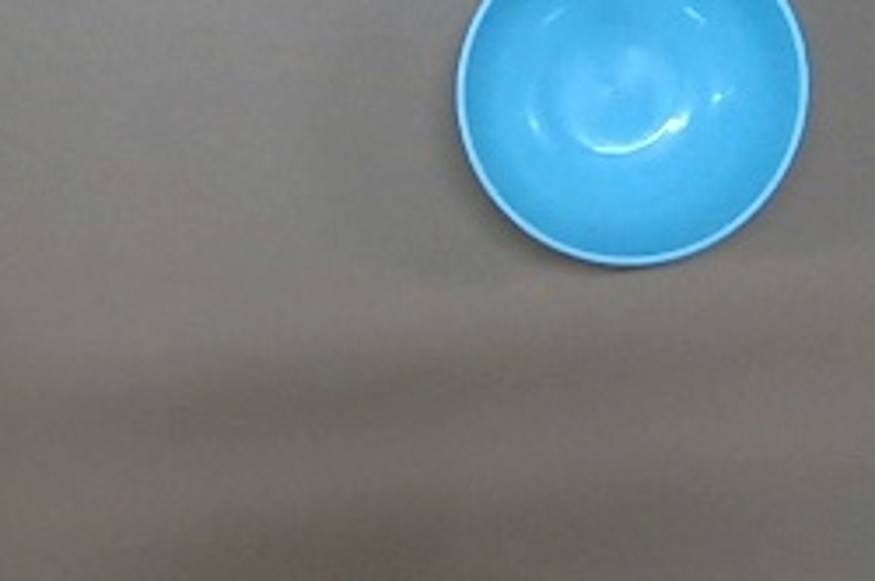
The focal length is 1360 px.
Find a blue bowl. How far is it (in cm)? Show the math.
Pixel: (631, 68)
Endpoints: (460, 91), (806, 91)
Span in pixels = 806 - 460 = 346 px
Actual span: about 13.4 cm
Distance = focal length * actual span / span in pixels = 1360 * 13.4 / 346 = 52.7 cm
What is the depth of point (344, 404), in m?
0.60
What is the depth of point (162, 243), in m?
0.59
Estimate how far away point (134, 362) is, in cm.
59.8
